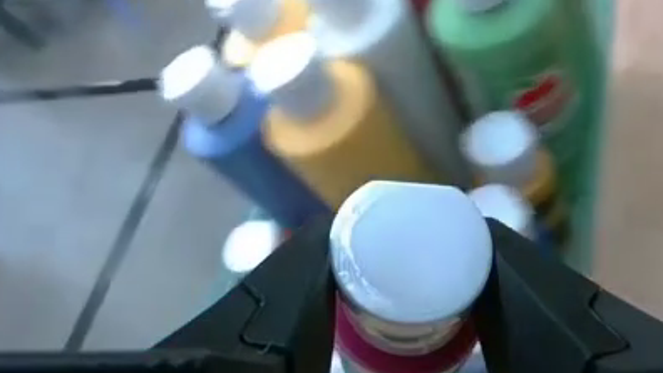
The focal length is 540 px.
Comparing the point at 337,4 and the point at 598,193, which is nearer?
the point at 337,4

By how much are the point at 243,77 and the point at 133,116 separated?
83.88 inches

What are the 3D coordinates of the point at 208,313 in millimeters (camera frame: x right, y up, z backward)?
(-15, -16, -70)

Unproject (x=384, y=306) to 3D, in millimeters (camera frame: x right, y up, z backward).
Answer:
(8, -19, -86)

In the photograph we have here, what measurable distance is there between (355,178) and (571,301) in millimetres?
160

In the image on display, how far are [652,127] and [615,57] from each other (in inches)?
2.25

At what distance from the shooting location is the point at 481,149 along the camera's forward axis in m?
0.22

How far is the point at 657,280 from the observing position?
9.99 inches

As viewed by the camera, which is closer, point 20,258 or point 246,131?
point 246,131

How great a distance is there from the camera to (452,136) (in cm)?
29.0

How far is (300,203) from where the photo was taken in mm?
274

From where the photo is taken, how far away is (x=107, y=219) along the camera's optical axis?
1.95 metres

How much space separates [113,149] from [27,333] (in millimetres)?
721

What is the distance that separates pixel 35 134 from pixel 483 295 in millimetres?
2824

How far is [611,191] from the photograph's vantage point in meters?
0.28

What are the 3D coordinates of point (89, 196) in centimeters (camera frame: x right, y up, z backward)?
(-90.6, -3.5, -207.6)

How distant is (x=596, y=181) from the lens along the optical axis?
0.950ft

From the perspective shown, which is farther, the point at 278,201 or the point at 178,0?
the point at 178,0

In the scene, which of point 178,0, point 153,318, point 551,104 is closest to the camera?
point 551,104

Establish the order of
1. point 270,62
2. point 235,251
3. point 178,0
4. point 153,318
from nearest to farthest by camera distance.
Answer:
1. point 270,62
2. point 235,251
3. point 153,318
4. point 178,0

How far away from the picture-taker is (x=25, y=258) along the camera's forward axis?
81.66 inches

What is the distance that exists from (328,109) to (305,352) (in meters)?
0.15

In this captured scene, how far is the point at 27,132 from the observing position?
2595 mm
